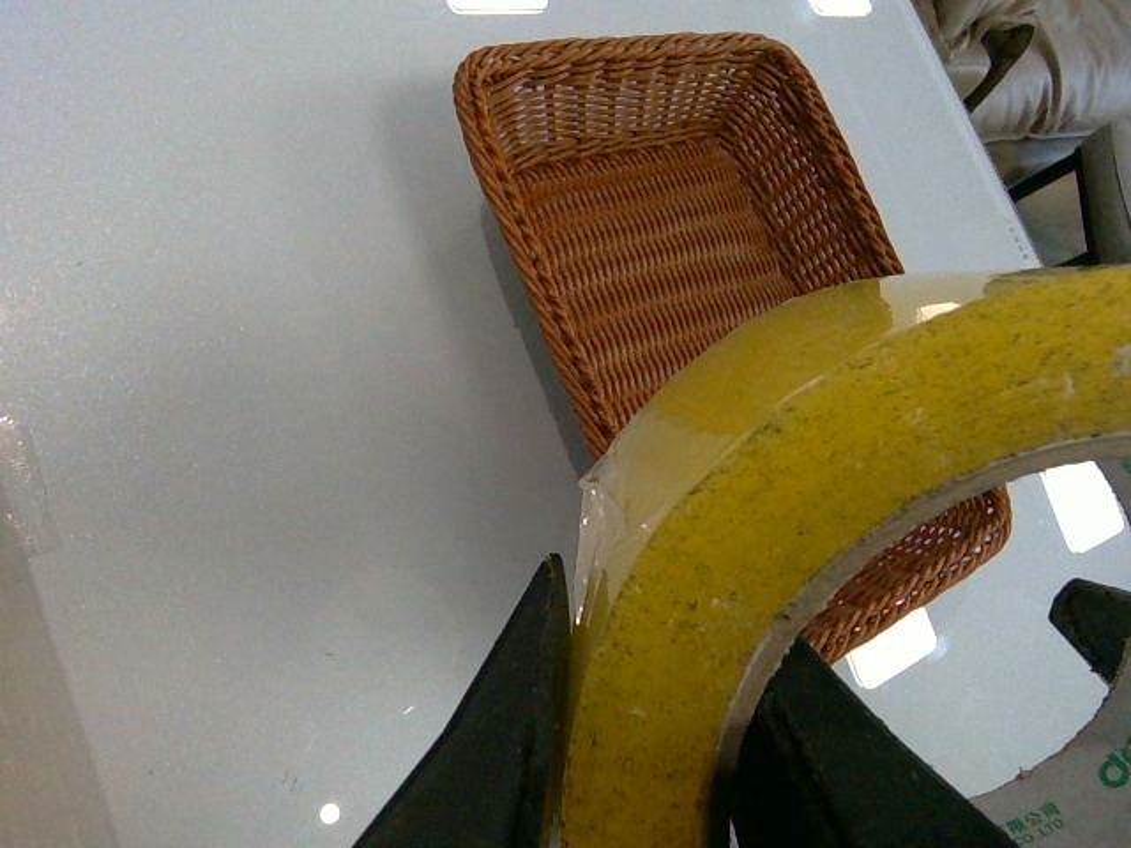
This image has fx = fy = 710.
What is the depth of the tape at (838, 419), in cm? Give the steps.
True size ~ 6.1 cm
Edges: (571, 721), (1057, 272)
Apparent size = sqrt((1057 - 571)**2 + (721 - 272)**2) = 662 px
Depth = focal length * true size / apparent size = 710 * 6.1 / 662 = 6.5 cm
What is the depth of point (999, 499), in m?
0.402
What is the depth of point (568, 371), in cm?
32.5
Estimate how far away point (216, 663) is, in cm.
29.4
